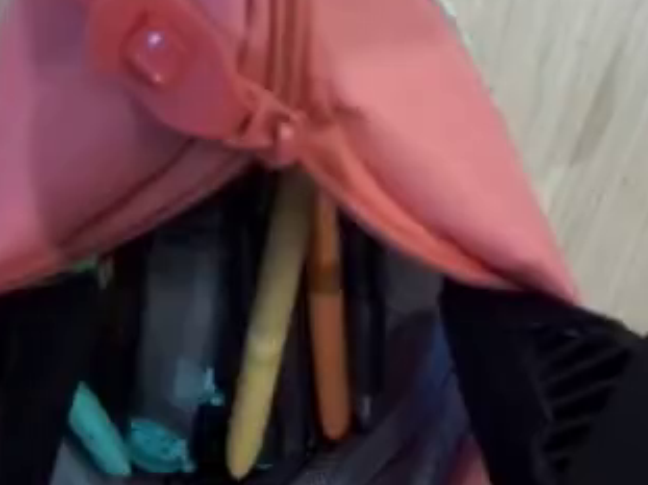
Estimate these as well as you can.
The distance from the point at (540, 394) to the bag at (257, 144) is 6 centimeters.
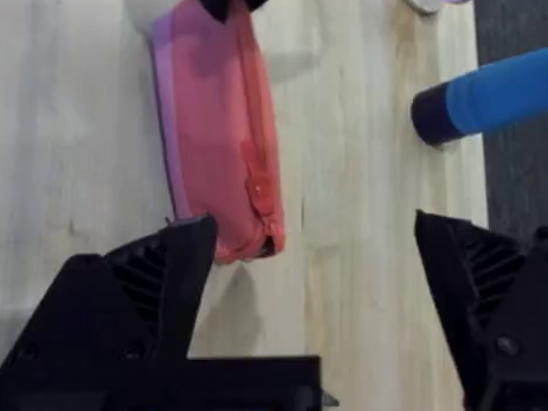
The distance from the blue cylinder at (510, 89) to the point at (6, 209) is 47 centimeters.
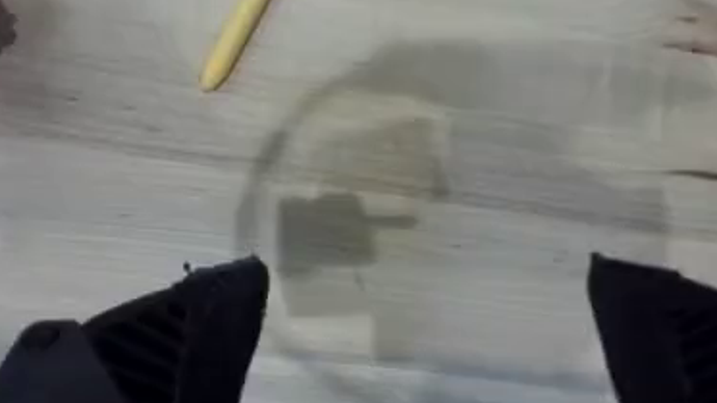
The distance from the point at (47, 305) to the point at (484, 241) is 21 centimeters.
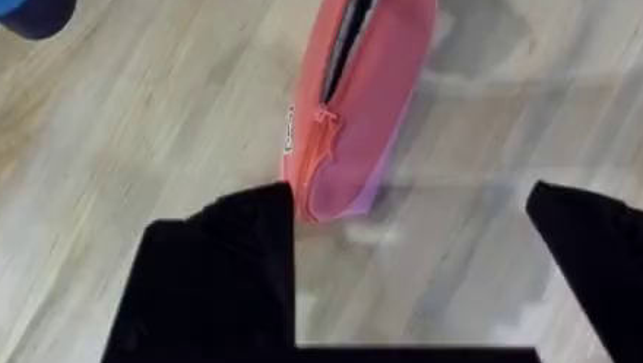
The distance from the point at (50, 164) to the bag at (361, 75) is 30 centimeters.
